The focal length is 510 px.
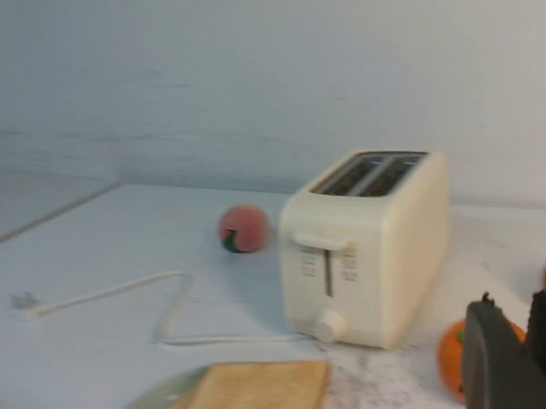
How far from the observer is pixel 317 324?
0.43 m

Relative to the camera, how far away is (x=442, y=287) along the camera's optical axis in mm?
520

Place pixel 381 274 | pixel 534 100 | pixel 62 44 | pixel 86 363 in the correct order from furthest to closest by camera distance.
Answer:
pixel 62 44 > pixel 534 100 > pixel 86 363 > pixel 381 274

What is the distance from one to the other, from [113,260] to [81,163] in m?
0.41

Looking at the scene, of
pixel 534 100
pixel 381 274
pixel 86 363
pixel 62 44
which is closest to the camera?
pixel 381 274

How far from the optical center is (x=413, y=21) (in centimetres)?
64.6

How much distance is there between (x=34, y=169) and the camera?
1067 millimetres

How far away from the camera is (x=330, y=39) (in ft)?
2.31

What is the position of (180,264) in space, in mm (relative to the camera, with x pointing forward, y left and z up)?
(628, 110, -72)

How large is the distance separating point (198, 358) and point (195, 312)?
72 mm

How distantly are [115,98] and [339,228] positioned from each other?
63.3 cm

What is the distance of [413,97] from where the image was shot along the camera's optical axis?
2.255ft

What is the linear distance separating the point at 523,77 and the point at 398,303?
36.8 centimetres

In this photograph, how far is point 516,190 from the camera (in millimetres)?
678

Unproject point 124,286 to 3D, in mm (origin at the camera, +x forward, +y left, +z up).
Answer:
(589, 165, -92)

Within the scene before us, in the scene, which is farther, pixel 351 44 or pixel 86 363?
pixel 351 44

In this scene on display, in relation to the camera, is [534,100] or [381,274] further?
[534,100]

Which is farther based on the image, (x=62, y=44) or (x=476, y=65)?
(x=62, y=44)

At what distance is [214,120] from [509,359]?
78.8cm

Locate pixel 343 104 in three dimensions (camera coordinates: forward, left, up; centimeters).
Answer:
(73.5, -10.1, 14.3)

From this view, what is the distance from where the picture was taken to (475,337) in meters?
0.09

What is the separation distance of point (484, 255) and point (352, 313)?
23.1 cm

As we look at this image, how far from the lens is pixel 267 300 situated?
525mm
